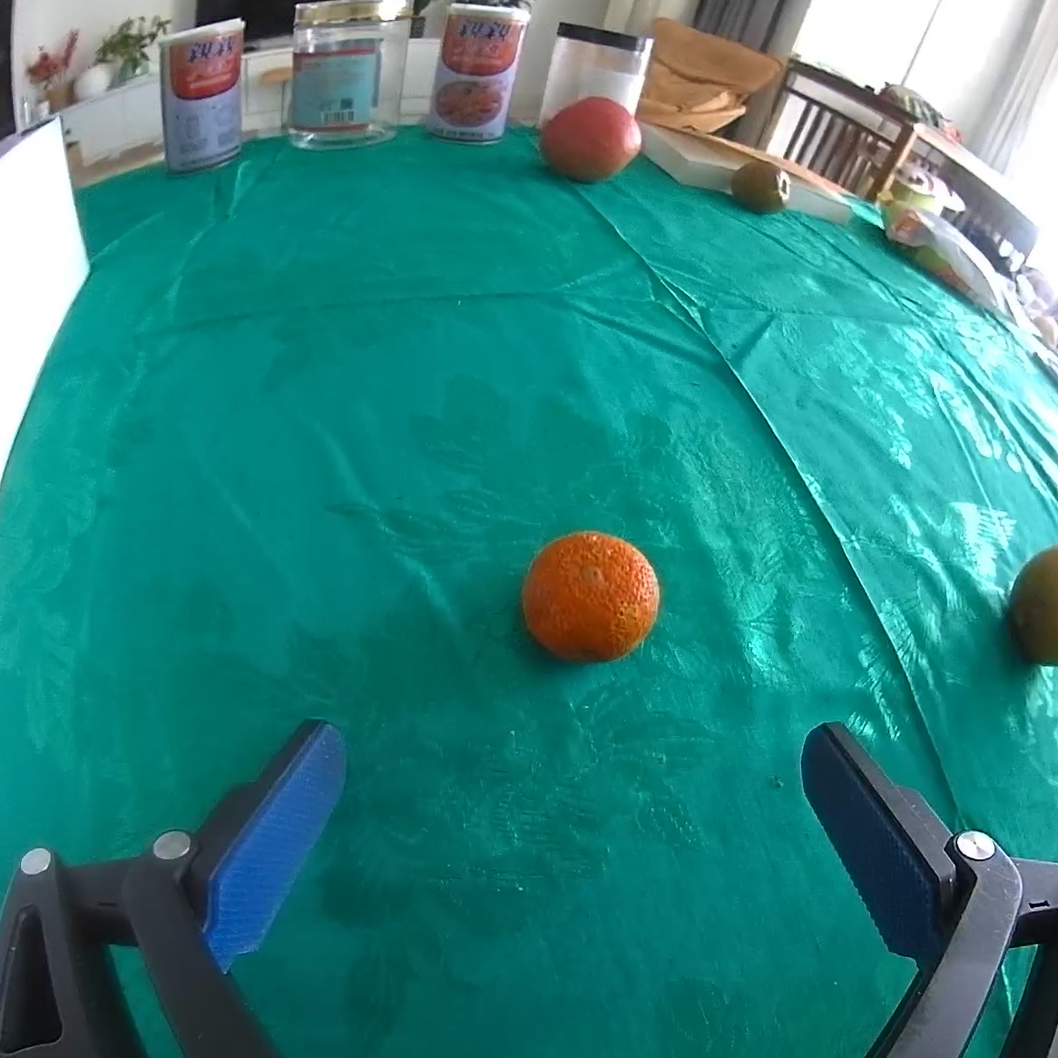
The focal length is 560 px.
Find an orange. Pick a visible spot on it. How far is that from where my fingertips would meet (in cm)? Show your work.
Where the fingertips would meet: pixel (571, 711), depth ≈ 13.1 cm
Orange: pixel (592, 593), depth ≈ 12.5 cm
Forward = object depth - fingertip depth = 12.5 - 13.1 = -0.6 cm
Right of the fingertips ≈ 0.5 cm
Down from the fingertips ≈ -2.8 cm
Straight-line distance = √(forward² + right² + down²) = √((-0.6)² + 0.5² + (-2.8)²) = 2.9 cm
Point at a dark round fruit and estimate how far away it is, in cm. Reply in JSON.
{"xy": [763, 189], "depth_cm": 35.3}
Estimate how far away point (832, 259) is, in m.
0.360
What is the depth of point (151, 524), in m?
0.130
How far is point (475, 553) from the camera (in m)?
0.150
